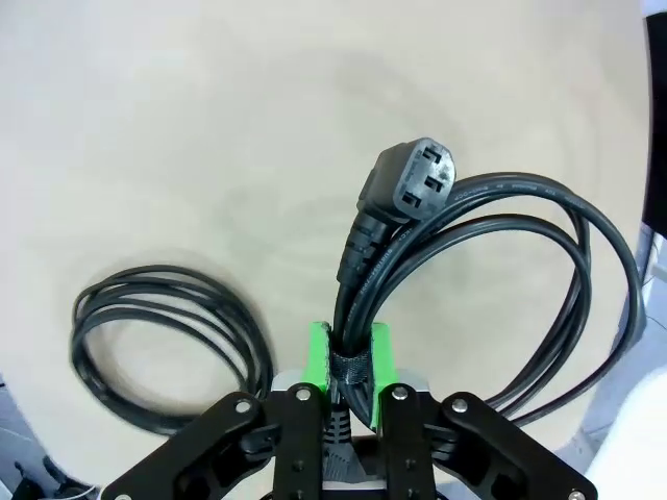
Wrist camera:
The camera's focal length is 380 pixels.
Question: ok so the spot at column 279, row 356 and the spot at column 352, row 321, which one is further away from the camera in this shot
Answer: the spot at column 279, row 356

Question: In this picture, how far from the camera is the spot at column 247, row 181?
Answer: about 21.3 centimeters

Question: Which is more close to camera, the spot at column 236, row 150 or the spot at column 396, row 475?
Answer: the spot at column 396, row 475

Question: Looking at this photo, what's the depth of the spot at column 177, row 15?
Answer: about 17.3 centimeters

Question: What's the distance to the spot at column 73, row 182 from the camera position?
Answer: about 20.3 centimeters

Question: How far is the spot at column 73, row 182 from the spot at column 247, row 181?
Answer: about 12.2 centimeters

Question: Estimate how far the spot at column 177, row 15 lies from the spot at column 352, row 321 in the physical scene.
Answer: about 19.4 centimeters

